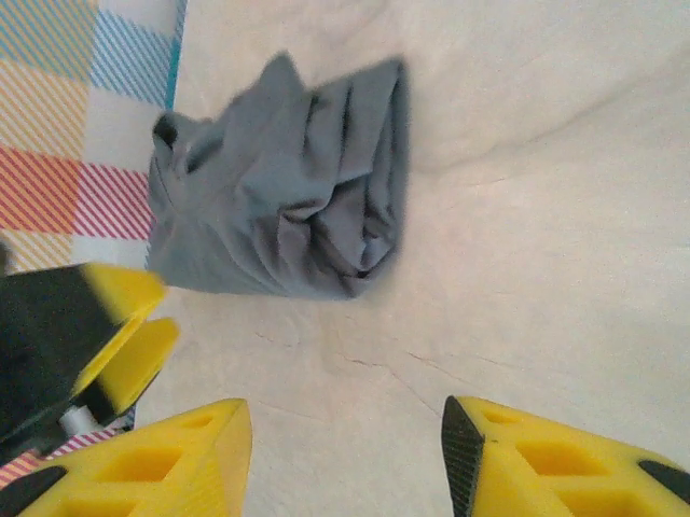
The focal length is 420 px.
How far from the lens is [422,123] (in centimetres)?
24.3

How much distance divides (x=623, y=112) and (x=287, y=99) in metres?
0.16

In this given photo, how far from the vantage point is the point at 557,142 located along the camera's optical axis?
0.19 metres

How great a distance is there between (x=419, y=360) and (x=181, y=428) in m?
0.18

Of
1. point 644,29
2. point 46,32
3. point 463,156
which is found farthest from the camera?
point 46,32

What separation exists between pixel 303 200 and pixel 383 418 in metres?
0.14

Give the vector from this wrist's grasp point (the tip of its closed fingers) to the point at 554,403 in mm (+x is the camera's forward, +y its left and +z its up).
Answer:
(93, -93, -28)

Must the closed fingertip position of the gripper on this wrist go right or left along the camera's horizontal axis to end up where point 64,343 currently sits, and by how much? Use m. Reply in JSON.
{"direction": "left", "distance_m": 0.119}

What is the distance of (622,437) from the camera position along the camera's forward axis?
16.7 centimetres

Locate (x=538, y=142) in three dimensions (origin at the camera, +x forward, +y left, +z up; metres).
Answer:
(0.197, -0.093, 0.055)

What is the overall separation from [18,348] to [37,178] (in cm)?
36.8

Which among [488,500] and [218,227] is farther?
[218,227]

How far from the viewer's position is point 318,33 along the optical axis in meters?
0.31

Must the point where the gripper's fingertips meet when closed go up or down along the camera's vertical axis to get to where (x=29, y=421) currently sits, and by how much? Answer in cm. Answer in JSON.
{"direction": "down", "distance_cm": 3.1}

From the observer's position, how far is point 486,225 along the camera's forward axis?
0.21 m

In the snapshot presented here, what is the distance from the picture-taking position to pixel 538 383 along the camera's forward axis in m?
0.19

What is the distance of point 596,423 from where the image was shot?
174 mm

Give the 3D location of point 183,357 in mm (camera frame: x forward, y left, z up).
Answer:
(438, 162, -101)

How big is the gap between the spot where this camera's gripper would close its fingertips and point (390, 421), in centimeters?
16.9

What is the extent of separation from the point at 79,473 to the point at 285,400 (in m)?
0.27

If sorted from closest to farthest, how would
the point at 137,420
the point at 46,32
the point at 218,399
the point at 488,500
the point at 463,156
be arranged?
1. the point at 488,500
2. the point at 463,156
3. the point at 218,399
4. the point at 46,32
5. the point at 137,420

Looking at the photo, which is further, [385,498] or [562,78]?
[385,498]

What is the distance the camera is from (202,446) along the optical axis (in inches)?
2.72

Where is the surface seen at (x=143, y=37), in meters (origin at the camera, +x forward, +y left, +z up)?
(0.510, 0.238, 0.271)

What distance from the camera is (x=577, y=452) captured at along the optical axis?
0.222 ft

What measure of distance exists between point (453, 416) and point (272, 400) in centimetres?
26.7

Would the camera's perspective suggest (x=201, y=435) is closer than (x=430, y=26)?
Yes
